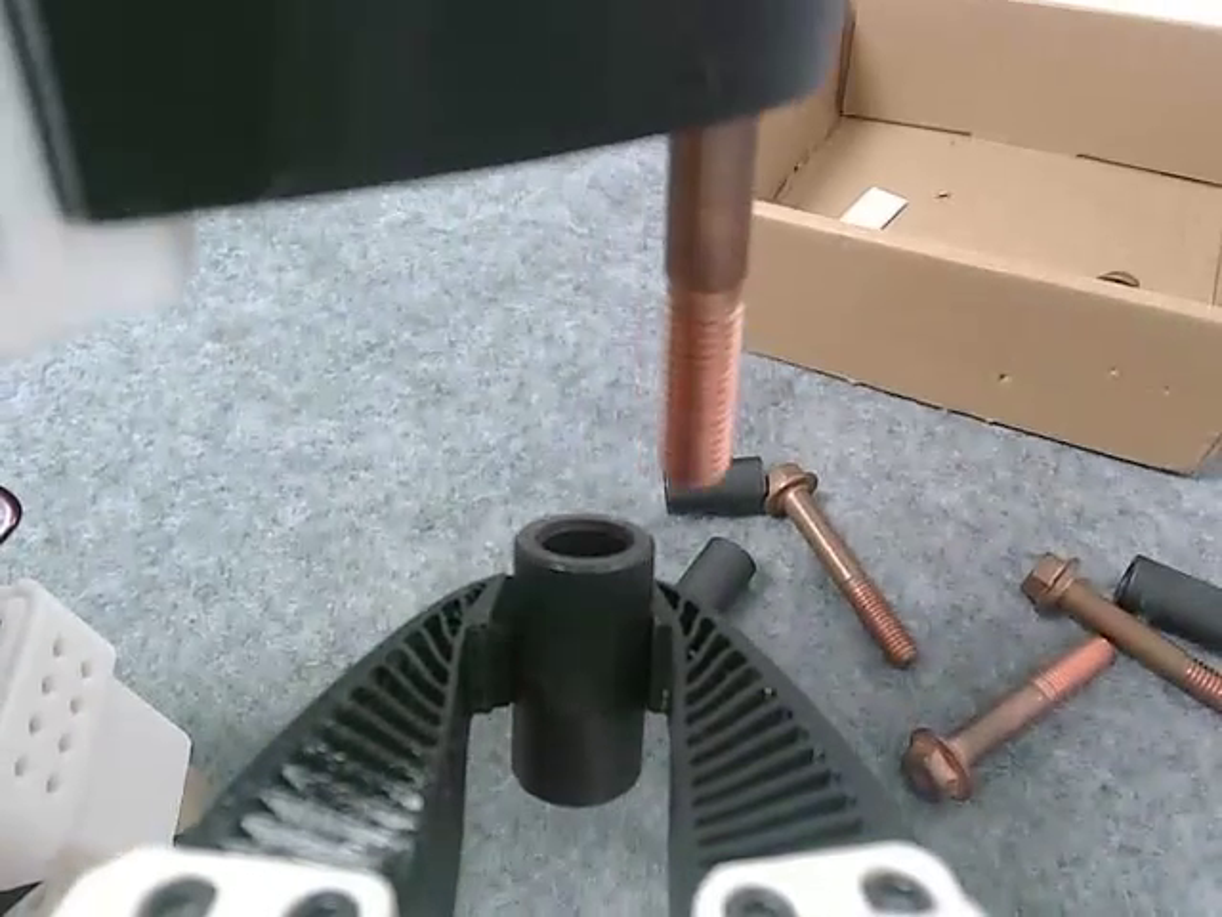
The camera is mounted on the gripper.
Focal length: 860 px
Looking at the black sleeve, how wide is it? No need to be exact.
Answer: 22 millimetres
How long is it, the black sleeve?
1) 42 millimetres 2) 23 millimetres
Answer: 1
What distance separates the black sleeve from the camera?
1) 41 millimetres 2) 112 millimetres 3) 67 millimetres
Answer: 2
